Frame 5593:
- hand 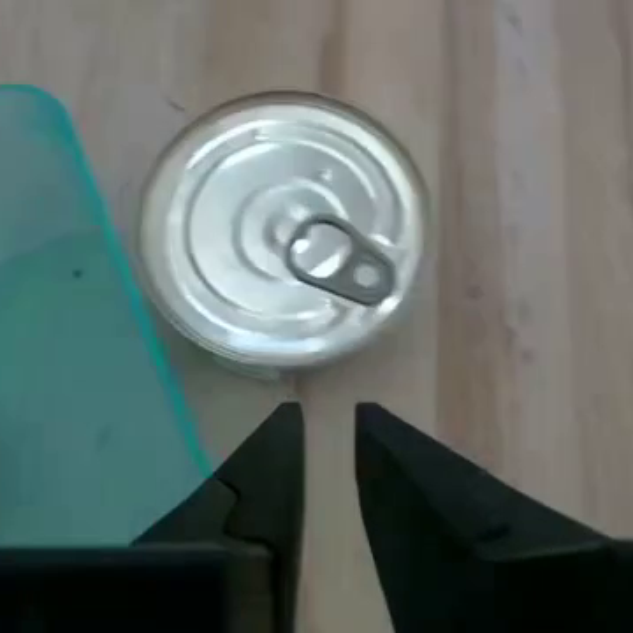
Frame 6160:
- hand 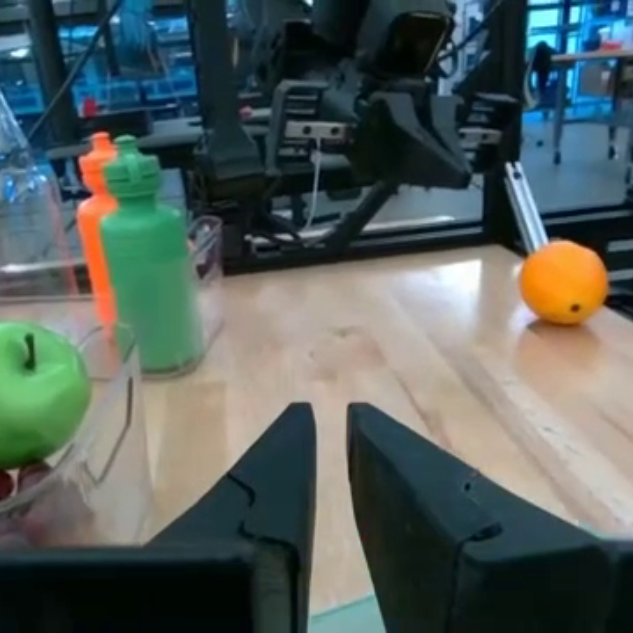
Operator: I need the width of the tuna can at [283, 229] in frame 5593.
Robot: 8.6 cm
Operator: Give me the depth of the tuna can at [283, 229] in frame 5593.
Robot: 17.1 cm
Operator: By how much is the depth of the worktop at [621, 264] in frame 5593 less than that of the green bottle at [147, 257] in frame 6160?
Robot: 27.2 cm
